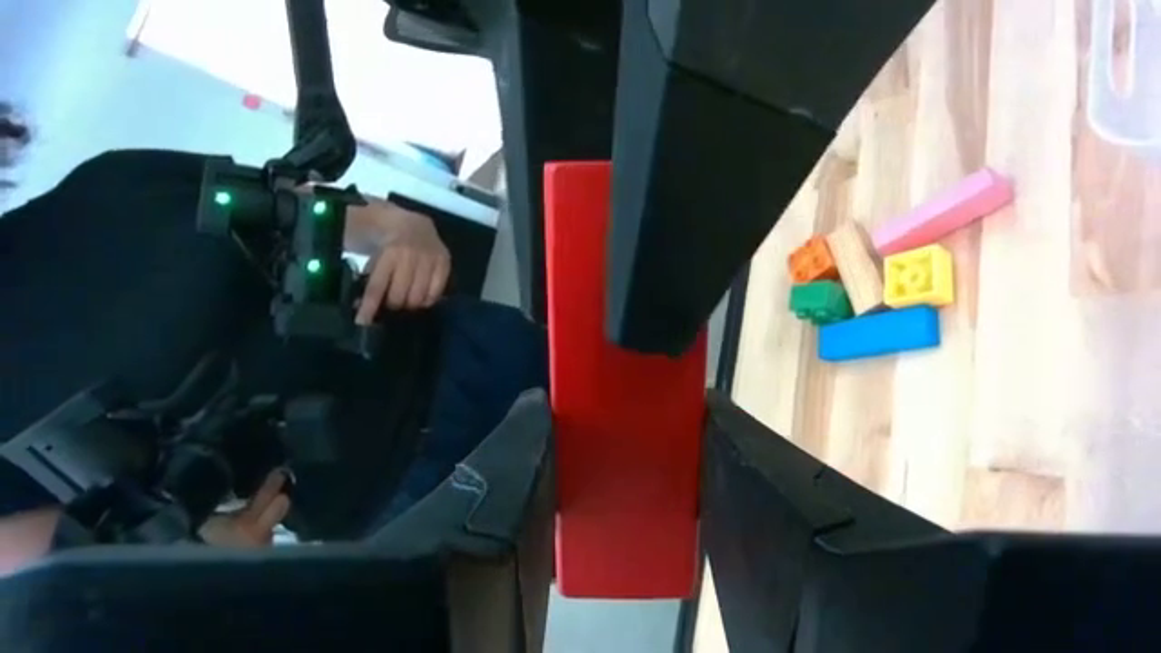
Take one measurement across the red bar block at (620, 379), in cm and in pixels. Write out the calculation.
True size: about 2.5 cm
Edge pixels: (552, 382), (704, 377)
Size in the image = sqrt((704 - 552)^2 + (382 - 377)^2) = 152 px
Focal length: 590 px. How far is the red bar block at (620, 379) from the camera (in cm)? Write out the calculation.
Depth = focal length * true size / size in the image = 590 * 2.5 / 152 = 9.7 cm
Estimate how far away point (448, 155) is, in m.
3.439
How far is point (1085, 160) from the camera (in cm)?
31.8
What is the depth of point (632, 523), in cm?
10.1
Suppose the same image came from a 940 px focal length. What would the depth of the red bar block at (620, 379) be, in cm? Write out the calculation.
Depth = focal length * true size / size in the image = 940 * 2.5 / 152 = 15.5 cm
